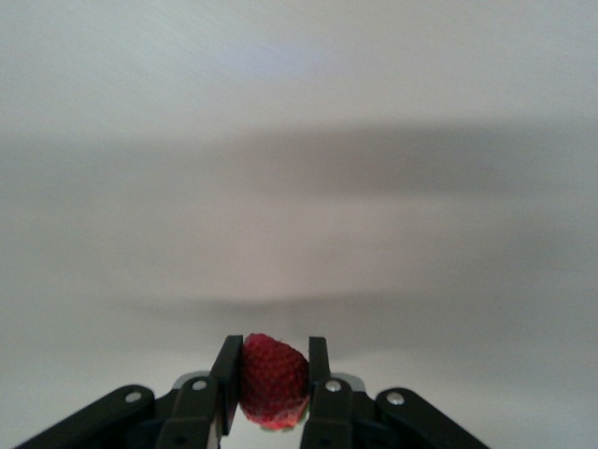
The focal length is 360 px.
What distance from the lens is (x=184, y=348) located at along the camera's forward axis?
8.17 inches

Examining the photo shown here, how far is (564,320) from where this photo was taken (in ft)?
0.626

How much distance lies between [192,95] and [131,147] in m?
0.039

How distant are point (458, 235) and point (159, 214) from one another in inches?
5.84

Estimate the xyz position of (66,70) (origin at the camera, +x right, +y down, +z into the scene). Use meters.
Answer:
(-0.104, -0.069, 0.158)

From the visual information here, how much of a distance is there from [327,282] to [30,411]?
0.210 metres

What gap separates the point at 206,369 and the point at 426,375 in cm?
12.8

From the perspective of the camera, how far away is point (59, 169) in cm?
17.4

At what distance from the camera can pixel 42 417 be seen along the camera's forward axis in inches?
9.08

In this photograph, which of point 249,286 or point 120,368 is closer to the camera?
point 249,286

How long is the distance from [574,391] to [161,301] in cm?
24.0

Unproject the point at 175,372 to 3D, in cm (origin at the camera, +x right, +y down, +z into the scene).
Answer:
(-7.5, 8.7, 21.4)

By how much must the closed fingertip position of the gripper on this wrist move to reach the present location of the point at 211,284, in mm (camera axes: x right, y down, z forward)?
(-37, -28, 29)

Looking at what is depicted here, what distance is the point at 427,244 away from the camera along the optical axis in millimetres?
179

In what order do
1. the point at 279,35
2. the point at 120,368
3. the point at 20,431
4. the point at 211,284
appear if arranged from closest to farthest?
1. the point at 279,35
2. the point at 211,284
3. the point at 120,368
4. the point at 20,431

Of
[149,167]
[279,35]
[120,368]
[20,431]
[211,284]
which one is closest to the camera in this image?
[279,35]

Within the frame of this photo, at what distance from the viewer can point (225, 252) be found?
0.608 ft

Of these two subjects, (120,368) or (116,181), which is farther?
(120,368)

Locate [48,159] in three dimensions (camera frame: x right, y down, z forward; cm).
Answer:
(-12.2, -3.2, 17.3)

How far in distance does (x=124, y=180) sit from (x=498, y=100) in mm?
175

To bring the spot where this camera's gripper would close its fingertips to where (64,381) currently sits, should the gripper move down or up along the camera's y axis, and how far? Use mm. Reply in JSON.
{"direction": "down", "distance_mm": 35}

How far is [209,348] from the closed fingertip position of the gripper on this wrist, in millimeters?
61

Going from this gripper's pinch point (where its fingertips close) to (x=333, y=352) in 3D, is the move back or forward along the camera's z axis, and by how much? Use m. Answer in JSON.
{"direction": "forward", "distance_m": 0.040}

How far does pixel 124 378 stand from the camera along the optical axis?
0.712 feet

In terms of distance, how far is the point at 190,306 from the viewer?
0.648 feet

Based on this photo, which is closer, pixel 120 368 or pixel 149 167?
pixel 149 167

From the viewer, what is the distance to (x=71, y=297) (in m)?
0.199
